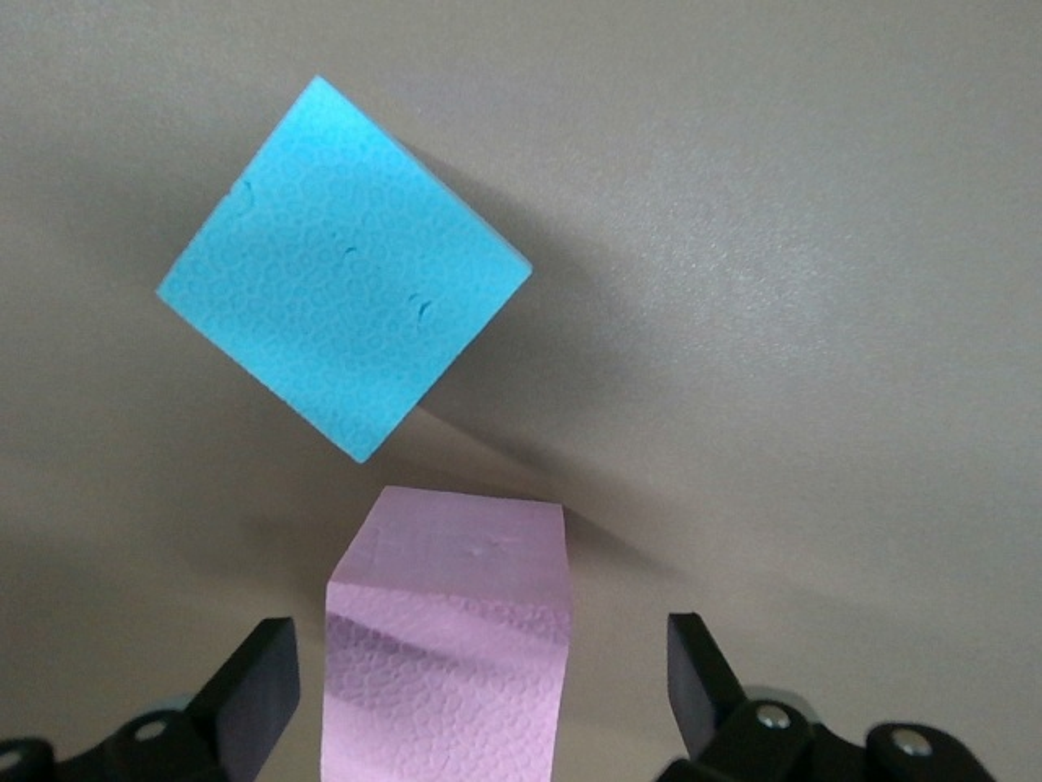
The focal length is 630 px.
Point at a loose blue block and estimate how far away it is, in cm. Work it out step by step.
Pixel: (345, 334)
Endpoints: (236, 183), (447, 367)
Span in the image = √((447 − 236)² + (367 − 183)²) = 280 px
Real span ≈ 5.7 cm
Distance = focal length × real span ÷ span in the image = 630 × 5.7 ÷ 280 = 12.8 cm
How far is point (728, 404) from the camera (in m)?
0.198
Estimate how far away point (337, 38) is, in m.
0.178
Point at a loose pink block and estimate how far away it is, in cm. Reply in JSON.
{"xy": [453, 654], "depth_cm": 15.0}
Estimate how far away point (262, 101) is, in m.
0.181
